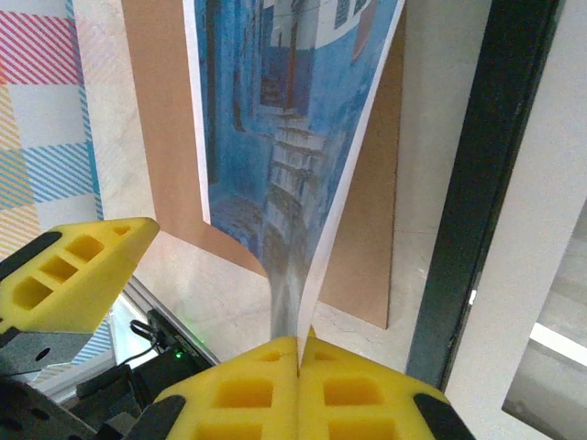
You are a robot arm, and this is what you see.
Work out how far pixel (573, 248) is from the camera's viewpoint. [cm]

14.2 centimeters

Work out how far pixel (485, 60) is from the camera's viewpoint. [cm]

13.4 centimeters

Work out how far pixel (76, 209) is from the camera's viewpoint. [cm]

60.2 centimeters

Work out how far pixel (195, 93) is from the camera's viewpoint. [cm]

30.6 centimeters

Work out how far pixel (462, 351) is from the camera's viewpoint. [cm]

17.9 centimeters

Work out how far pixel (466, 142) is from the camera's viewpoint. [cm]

14.6 centimeters

